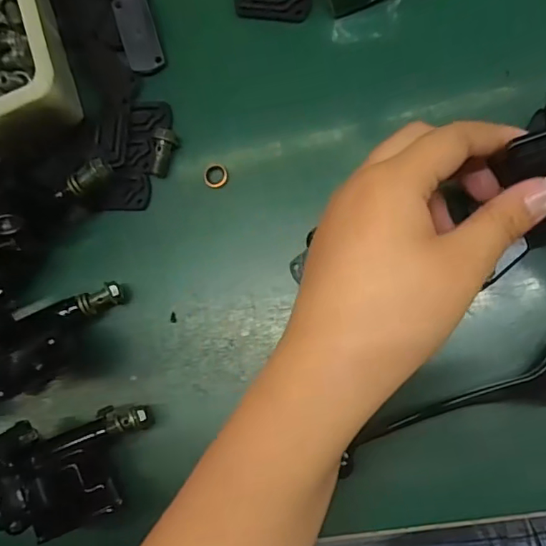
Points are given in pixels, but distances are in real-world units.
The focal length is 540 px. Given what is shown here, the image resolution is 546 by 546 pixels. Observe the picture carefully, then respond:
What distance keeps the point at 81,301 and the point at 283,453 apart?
185mm

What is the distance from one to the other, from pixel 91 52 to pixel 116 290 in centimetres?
15.9

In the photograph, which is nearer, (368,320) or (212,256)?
(368,320)

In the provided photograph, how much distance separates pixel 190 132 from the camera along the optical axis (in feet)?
1.19

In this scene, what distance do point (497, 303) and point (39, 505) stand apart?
0.943 ft

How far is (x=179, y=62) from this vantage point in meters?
0.36

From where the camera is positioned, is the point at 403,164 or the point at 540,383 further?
the point at 540,383

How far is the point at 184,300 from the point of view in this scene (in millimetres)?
346

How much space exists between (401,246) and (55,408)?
262mm

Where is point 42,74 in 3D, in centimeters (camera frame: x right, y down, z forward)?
(-12.4, -10.6, 30.1)

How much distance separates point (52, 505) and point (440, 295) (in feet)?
0.83

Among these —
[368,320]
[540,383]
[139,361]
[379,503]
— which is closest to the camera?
[368,320]

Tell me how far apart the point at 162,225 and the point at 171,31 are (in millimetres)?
128

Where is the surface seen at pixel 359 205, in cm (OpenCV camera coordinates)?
(3.4, -2.7, 21.2)

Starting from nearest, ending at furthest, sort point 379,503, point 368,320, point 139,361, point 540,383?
1. point 368,320
2. point 540,383
3. point 139,361
4. point 379,503

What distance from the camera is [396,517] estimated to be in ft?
1.53

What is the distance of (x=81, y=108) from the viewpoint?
369mm

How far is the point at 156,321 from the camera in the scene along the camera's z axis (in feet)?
1.13

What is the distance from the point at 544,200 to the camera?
0.21 meters

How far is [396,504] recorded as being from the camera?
0.47 metres

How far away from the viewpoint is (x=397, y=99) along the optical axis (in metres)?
0.39

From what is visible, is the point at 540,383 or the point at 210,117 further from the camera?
the point at 210,117

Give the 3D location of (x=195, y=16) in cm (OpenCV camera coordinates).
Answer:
(-5.1, -16.8, 36.7)
